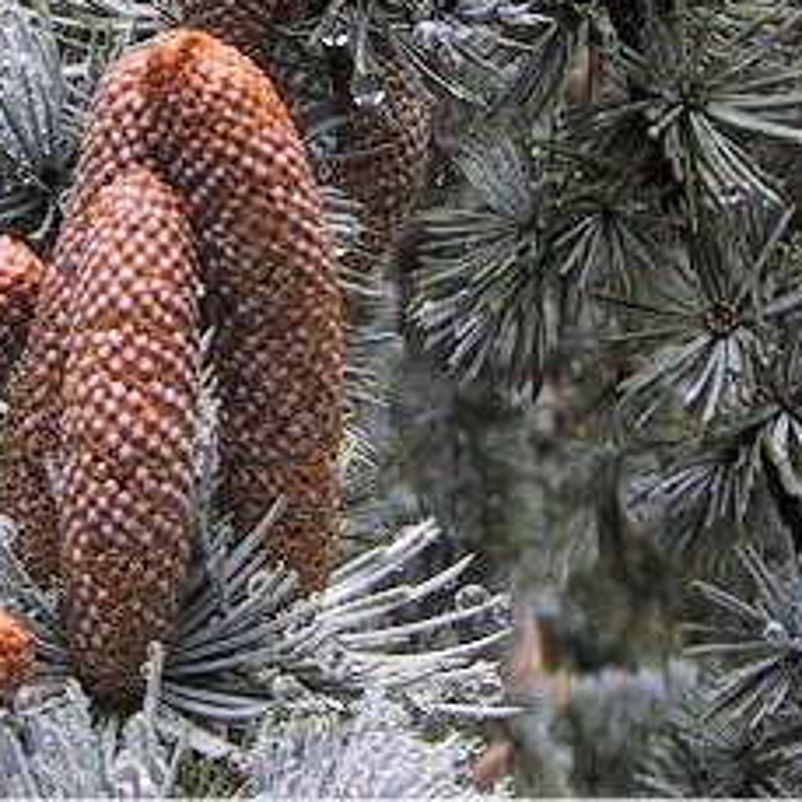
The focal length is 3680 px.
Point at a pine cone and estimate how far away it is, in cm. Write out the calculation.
Position in the image: (260, 292)
Endpoints: (197, 33), (316, 586)
Apparent size = √((316 - 197)² + (586 - 33)²) = 566 px
Real size ≈ 6.2 cm
Distance = focal length × real size / apparent size = 3680 × 6.2 / 566 = 40.3 cm
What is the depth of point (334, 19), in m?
0.478
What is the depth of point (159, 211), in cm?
39.4
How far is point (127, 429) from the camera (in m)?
0.384
